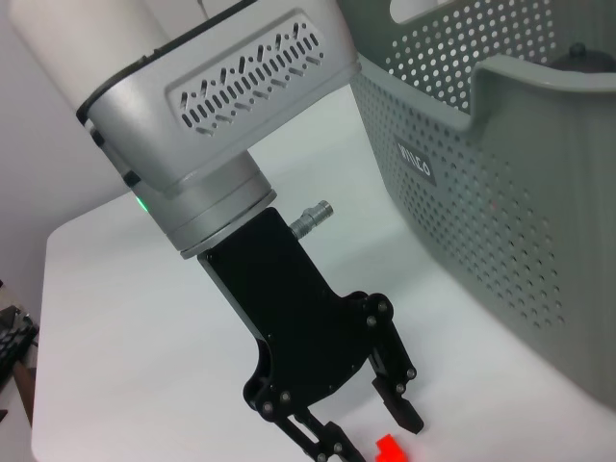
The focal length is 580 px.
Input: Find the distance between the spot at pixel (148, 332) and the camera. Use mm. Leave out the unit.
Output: 513
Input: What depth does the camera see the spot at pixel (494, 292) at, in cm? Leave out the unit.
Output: 35.1
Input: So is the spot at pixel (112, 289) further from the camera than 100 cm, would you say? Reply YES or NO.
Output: NO.
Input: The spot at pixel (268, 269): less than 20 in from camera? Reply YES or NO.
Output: YES.
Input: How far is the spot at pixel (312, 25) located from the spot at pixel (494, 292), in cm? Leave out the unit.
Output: 19.5
